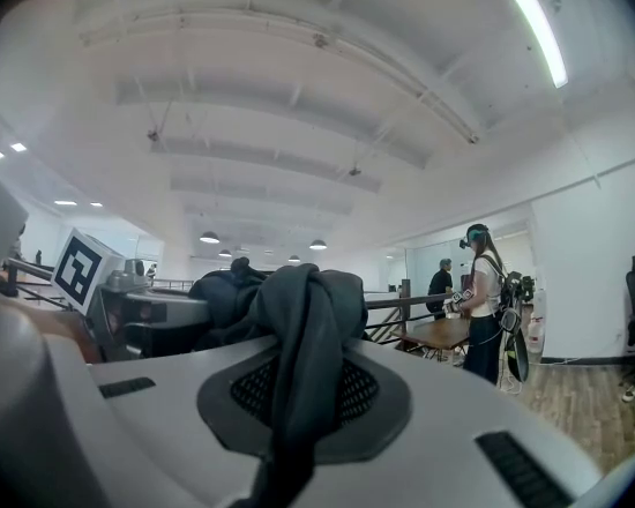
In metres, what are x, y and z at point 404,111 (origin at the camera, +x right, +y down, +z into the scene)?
(1.291, -2.072, 1.944)

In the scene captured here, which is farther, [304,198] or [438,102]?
[304,198]

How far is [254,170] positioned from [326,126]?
2090 millimetres

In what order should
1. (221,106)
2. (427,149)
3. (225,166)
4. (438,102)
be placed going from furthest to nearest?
(225,166) → (427,149) → (221,106) → (438,102)

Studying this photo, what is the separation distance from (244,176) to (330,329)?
4.622m

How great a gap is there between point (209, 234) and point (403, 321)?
4720 mm

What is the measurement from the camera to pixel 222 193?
14.033 feet

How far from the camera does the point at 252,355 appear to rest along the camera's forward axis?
0.245 feet

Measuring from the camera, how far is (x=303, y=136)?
2.810 metres

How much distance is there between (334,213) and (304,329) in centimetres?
536.2

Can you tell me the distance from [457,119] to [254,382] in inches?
130.07

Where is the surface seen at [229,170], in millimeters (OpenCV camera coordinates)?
(-2102, -1980, 3614)

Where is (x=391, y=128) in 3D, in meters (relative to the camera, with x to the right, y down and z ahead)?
(1.243, -2.057, 2.362)

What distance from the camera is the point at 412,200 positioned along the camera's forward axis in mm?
3437

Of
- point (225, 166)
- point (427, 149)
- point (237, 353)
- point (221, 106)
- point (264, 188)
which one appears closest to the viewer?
point (237, 353)

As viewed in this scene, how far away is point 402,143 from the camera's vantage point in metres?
2.660

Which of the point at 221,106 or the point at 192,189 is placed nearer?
the point at 221,106

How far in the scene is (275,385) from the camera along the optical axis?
0.268 feet

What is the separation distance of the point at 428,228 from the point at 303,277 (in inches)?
150.84

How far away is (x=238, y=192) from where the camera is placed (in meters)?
4.354

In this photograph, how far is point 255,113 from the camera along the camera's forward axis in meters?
2.253

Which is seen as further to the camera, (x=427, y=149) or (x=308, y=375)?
(x=427, y=149)

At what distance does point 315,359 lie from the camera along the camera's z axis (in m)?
0.082
